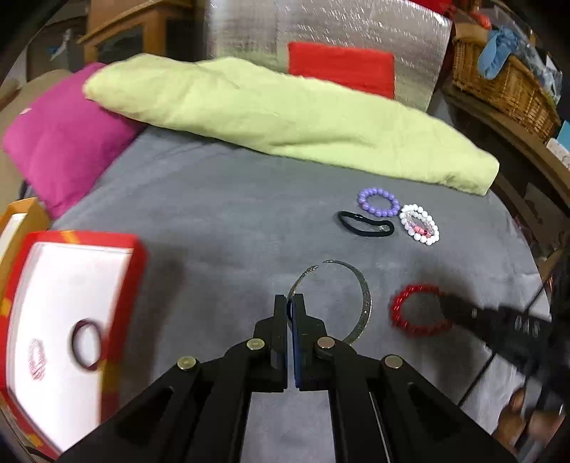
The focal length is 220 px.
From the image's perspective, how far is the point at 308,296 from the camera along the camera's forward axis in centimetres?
18.9

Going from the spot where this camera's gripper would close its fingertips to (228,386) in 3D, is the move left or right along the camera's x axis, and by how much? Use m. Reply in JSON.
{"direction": "left", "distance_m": 0.018}

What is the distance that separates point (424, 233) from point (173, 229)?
11.76 inches

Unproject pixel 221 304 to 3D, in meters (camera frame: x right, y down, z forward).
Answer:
(-0.054, 0.051, 0.177)

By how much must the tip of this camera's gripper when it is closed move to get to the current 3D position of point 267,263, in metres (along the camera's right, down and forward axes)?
(-0.016, -0.016, 0.077)

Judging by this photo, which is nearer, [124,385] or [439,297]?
[124,385]

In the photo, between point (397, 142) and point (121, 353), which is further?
point (397, 142)

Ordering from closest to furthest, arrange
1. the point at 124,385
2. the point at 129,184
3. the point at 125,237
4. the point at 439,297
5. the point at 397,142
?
the point at 124,385 → the point at 125,237 → the point at 439,297 → the point at 129,184 → the point at 397,142

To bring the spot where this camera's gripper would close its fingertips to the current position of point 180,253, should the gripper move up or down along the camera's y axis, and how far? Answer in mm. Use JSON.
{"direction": "up", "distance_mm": 26}

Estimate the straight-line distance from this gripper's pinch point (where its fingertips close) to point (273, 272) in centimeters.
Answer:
7.4

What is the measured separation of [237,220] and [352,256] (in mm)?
129

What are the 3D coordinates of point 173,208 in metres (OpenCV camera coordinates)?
(-0.136, -0.045, 0.242)

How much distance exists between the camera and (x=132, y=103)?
0.239 m

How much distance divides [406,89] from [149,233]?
39.13 inches

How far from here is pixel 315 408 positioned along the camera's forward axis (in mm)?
127

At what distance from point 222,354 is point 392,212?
0.256 metres

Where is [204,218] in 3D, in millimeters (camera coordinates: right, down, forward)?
(-91, -30, 237)

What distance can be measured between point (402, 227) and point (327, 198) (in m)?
0.107

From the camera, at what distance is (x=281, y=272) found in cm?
20.3

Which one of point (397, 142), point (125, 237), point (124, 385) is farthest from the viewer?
point (397, 142)

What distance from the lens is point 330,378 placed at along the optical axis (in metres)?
0.066

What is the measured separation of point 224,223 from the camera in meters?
0.234

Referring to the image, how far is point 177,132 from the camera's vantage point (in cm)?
34.0

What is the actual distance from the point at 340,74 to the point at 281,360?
0.859m

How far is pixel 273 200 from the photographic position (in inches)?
10.43

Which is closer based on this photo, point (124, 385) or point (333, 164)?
point (124, 385)

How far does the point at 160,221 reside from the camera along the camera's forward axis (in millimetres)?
228
